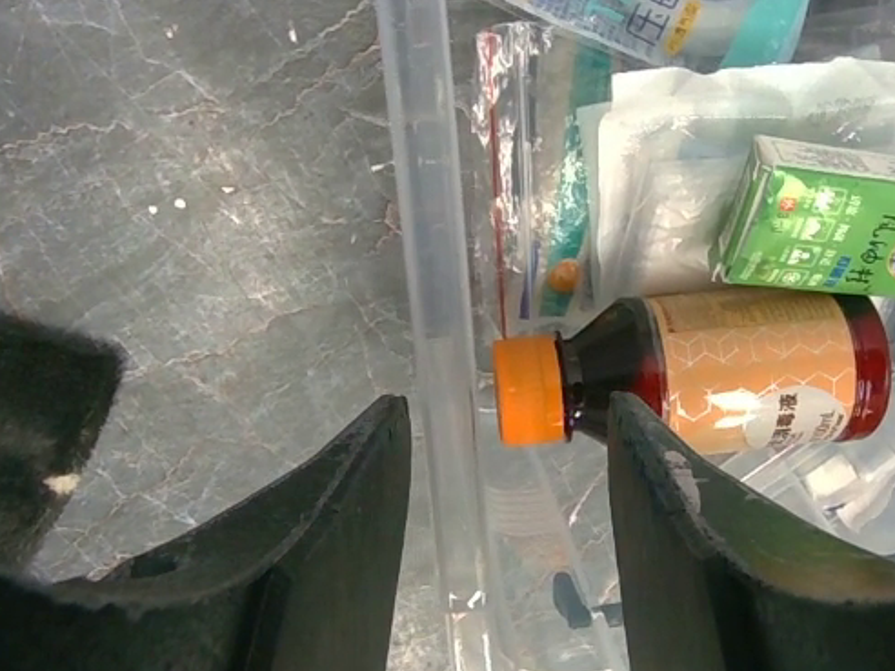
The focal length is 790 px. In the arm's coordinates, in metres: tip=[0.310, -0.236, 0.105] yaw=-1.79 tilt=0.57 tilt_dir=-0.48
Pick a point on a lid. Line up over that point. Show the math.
Lid: pixel (528, 373)
Where the gripper would land: (456, 272)
Error right in the picture ≈ 0.013 m
Error up in the picture ≈ -0.011 m
Picture right, in the arm's axes = (cos(yaw), sin(yaw)) = (cos(-1.79), sin(-1.79)) = (-0.217, -0.976)
Picture up, in the arm's axes = (-sin(yaw), cos(yaw)) = (0.976, -0.217)
Move = error right × picture right + error up × picture up = 0.013 × (-0.217, -0.976) + (-0.011) × (0.976, -0.217) = (-0.014, -0.010) m
Goal = tip + move = (0.310, -0.236) + (-0.014, -0.010) = (0.296, -0.246) m
Distance to move = √((-0.014)² + (-0.010)²) = 0.017 m
Lined up before the move (within 0.02 m)? 0.017 < 0.02, so yes
